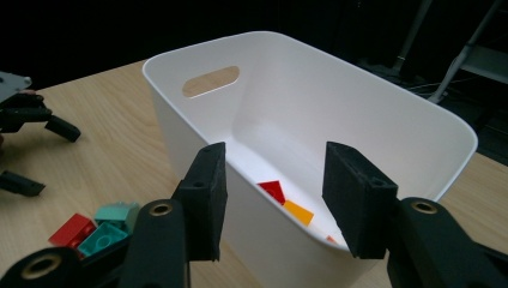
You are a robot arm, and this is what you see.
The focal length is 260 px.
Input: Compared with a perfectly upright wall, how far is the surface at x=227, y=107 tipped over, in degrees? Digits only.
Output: 3
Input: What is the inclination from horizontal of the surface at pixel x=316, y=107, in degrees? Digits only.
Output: 88
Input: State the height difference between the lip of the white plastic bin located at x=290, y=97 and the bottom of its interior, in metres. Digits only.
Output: 0.145
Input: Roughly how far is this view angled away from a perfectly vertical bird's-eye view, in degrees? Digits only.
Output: 47
